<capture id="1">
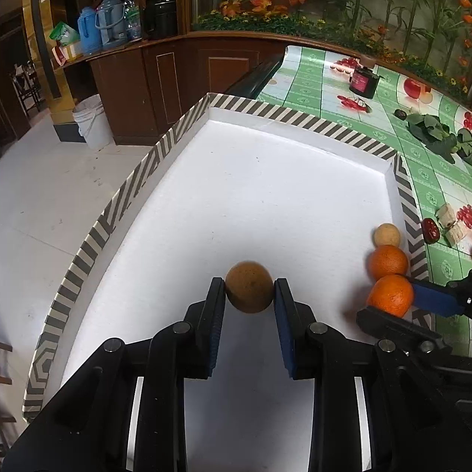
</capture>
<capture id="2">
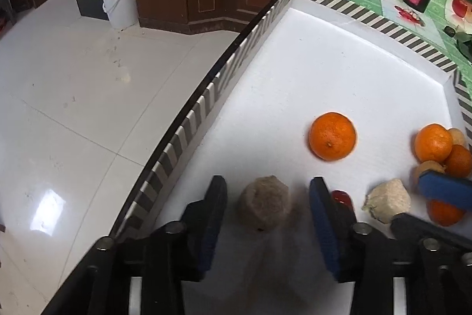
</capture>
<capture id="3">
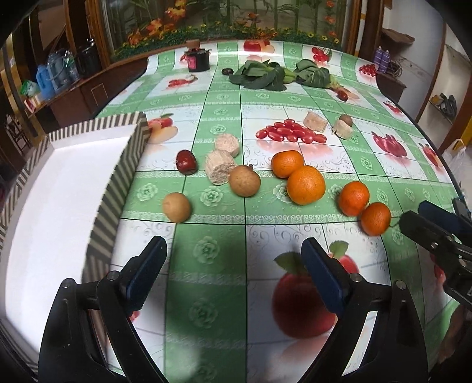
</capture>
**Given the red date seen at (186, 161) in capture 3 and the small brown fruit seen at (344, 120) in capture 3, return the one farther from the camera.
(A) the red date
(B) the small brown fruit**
B

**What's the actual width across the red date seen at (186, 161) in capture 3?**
2.1 cm.

